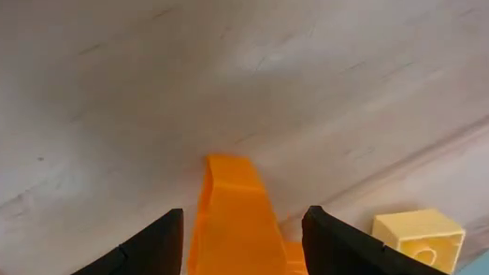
Which side of the yellow block at (419, 236) is the inner side, facing the orange wedge, in the image, right or left?
left
If I put my fingers on the left side of the orange wedge, from the camera's view, are they between the orange wedge and the yellow block at (419, 236)?
no
